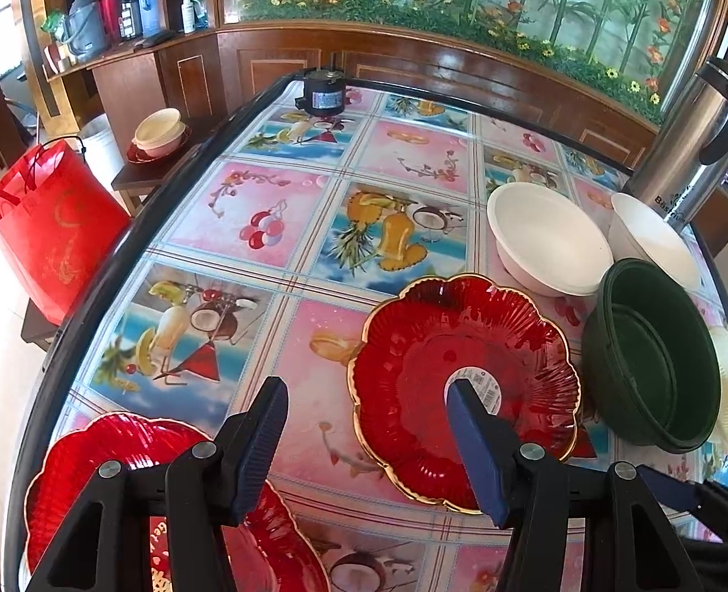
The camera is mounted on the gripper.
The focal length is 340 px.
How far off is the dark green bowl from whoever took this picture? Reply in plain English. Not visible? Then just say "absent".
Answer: Looks like 24.4 cm.
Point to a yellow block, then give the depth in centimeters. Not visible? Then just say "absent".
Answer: absent
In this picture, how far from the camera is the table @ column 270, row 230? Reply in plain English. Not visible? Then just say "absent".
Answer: Roughly 28.3 cm from the viewpoint.
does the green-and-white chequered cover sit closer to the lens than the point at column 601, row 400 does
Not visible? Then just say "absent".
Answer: absent
